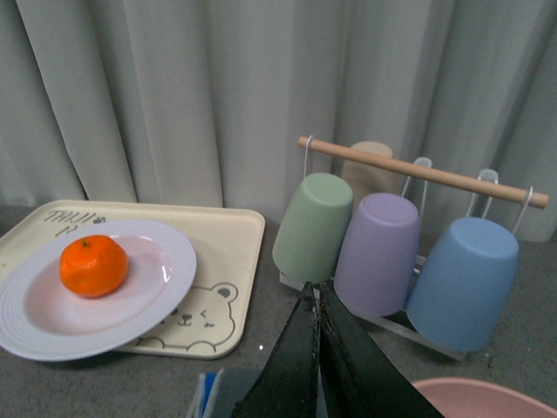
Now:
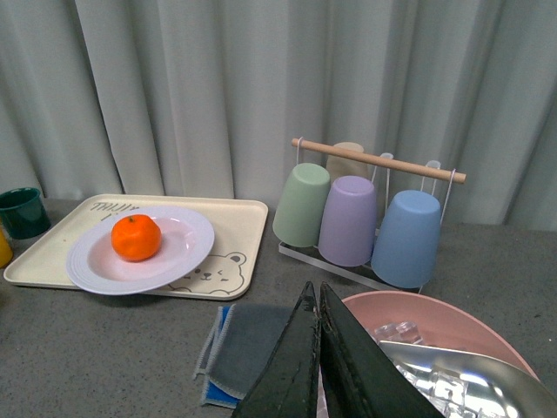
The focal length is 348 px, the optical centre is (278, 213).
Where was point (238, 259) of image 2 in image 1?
[227, 292]
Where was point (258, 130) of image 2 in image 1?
[253, 124]
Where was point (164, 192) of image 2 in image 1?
[137, 198]
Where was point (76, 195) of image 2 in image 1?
[27, 201]
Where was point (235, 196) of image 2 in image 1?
[224, 204]
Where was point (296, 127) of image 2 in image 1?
[302, 123]
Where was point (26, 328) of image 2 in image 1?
out of view
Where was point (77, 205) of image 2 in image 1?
[25, 215]
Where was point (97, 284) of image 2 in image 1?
[33, 342]
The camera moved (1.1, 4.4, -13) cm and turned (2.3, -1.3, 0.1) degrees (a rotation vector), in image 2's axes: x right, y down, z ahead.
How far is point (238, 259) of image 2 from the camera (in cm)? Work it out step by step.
Match in image 1: (227, 292)
Lens distortion: small
Without the rotation = (227, 292) rotated by (-2.3, 1.3, -0.1) degrees = (235, 307)
Parallax in y = 307 - 259 = 48 px
Pixels from centre = 307 - 213 = 94 px
Depth = (focal length × move down - pixels from centre × move ahead) / parallax = (348 × 4.4 - 94 × (-13)) / 48 = (1531.2 - (-1222)) / 48 = 2753.2 / 48 = 57.4 cm
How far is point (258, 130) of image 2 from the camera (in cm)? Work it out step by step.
Match in image 1: (253, 124)
Lens distortion: small
Without the rotation = (253, 124) rotated by (-2.3, 1.3, -0.1) degrees = (261, 139)
Parallax in y = 139 - 130 = 9 px, too small to triangulate
Estimated depth ≈ 61.8 cm
